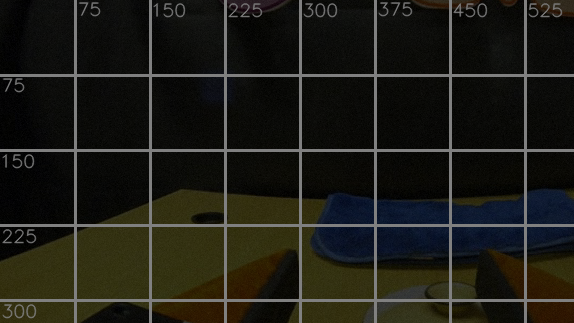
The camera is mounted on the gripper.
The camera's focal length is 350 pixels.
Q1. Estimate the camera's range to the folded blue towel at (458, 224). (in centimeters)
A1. Measured from the camera, the folded blue towel at (458, 224) is 32.8 cm away.

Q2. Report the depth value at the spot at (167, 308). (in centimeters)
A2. The camera is separated from the spot at (167, 308) by 10.6 cm.

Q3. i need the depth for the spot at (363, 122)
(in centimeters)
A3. The spot at (363, 122) lies at roughly 50.7 cm from the camera.

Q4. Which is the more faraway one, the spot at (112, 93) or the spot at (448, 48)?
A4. In this photo, of the spot at (112, 93) and the spot at (448, 48), the more distant one is the spot at (112, 93).

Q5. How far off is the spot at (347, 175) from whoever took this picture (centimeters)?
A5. The depth at the spot at (347, 175) is 54.8 cm.

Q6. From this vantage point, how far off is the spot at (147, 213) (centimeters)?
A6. Relative to the camera, the spot at (147, 213) sits at a depth of 51.4 cm.

